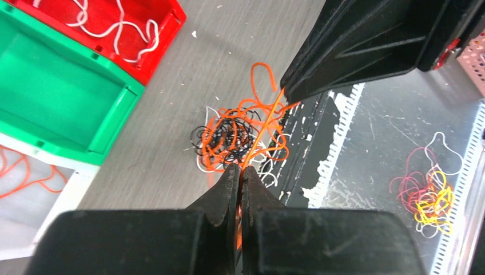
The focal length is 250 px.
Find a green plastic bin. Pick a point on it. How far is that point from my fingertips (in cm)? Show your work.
Where the fingertips would meet: pixel (238, 168), depth: about 14.9 cm
Green plastic bin: pixel (70, 94), depth: about 33.5 cm
Forward = object depth - fingertip depth = 33.5 - 14.9 = 18.6 cm
Right of the fingertips: about -23.3 cm
Down from the fingertips: about -7.8 cm
Total distance = sqrt(forward^2 + right^2 + down^2) = sqrt(18.6^2 + (-23.3)^2 + (-7.8)^2) = 30.8 cm
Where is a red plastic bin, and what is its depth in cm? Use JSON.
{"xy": [166, 11], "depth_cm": 34.8}
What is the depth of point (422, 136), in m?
0.540
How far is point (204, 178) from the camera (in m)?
0.395
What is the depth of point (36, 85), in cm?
32.3
